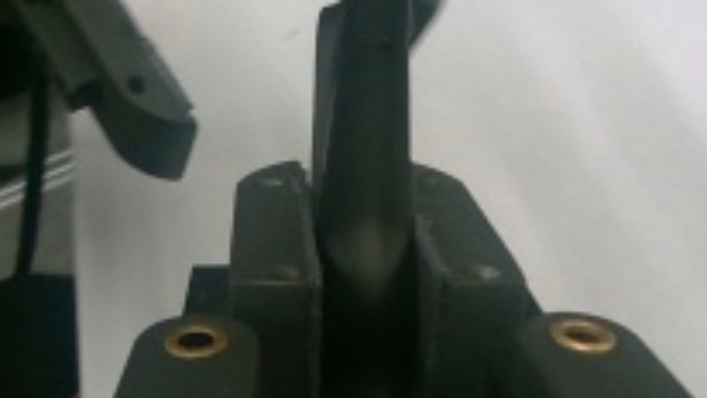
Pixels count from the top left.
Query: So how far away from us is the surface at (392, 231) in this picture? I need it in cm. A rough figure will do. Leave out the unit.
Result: 9
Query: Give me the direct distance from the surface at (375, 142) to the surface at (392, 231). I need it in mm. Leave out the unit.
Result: 14
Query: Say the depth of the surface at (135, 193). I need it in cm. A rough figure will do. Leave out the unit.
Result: 36
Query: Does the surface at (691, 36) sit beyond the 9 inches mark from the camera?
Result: yes
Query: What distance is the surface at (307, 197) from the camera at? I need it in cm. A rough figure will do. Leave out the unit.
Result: 10
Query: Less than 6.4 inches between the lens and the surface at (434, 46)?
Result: no
